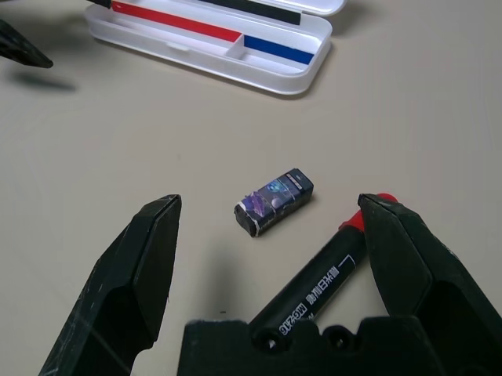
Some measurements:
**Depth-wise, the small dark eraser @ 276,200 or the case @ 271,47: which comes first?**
The small dark eraser, it seems.

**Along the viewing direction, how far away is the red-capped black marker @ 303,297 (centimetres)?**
About 13.6 cm from the camera.

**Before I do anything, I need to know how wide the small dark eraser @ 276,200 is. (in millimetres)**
Roughly 20 mm.

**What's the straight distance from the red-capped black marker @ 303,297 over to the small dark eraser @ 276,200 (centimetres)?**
Somewhere around 5.0 cm.

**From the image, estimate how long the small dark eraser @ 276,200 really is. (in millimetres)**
Roughly 45 mm.

